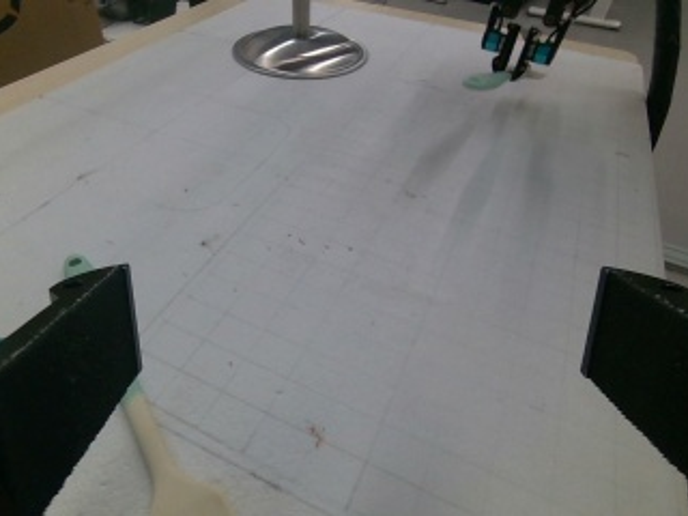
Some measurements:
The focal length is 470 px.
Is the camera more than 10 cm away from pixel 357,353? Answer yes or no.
Yes.
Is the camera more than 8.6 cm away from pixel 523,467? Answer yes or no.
Yes.
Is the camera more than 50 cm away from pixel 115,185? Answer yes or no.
No.
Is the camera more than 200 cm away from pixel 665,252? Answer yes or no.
No.
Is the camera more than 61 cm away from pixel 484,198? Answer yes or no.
No.
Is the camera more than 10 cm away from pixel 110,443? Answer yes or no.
Yes.
